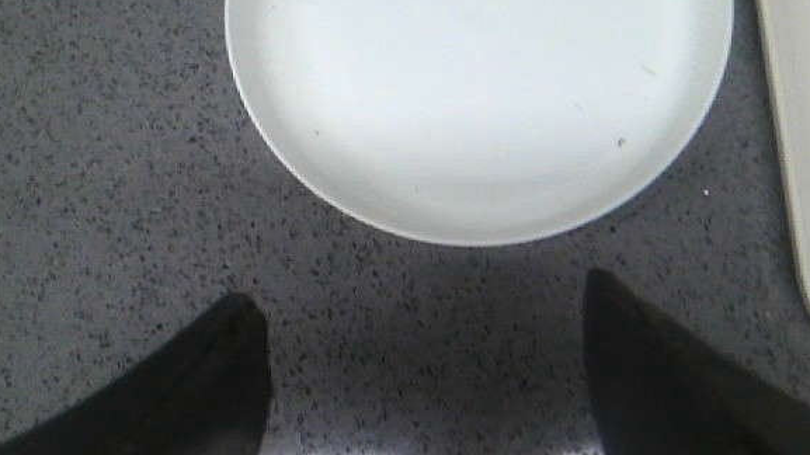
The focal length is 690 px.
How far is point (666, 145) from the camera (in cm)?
23.4
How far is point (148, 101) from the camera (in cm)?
27.1
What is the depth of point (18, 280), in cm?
25.7
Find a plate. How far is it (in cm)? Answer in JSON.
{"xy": [479, 40], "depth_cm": 26.2}
